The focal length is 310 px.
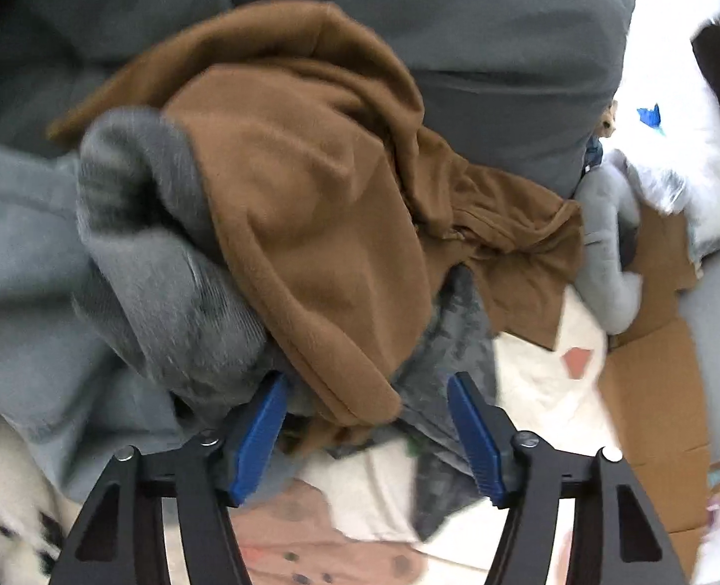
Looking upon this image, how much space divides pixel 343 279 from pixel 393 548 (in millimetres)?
304

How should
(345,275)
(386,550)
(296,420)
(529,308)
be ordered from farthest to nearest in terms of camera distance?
1. (529,308)
2. (386,550)
3. (296,420)
4. (345,275)

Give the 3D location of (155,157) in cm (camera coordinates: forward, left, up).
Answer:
(6.7, 5.8, 3.9)

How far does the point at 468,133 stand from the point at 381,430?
0.32 meters

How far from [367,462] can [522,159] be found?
38.4cm

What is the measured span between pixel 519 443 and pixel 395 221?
0.13m

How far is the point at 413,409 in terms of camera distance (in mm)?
285

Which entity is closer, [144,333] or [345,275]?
[144,333]

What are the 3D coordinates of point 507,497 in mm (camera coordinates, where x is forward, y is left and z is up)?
(57, -36, -50)

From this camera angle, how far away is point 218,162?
78 millimetres

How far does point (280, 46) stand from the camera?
129 millimetres

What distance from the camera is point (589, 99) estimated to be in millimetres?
237

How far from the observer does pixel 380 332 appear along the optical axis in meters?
0.17

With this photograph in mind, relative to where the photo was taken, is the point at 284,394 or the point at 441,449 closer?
the point at 284,394

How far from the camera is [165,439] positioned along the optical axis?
16.4cm

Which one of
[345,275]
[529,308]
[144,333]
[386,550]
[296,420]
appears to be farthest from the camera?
[529,308]

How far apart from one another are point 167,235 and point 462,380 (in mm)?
111

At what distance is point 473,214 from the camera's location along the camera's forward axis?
326mm

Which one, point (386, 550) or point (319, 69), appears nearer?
point (319, 69)

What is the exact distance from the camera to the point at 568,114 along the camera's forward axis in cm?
25.6

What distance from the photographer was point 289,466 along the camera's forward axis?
23.3cm

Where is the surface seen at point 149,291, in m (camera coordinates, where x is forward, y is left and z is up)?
(0.070, 0.058, 0.001)

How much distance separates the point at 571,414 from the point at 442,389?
0.28 meters
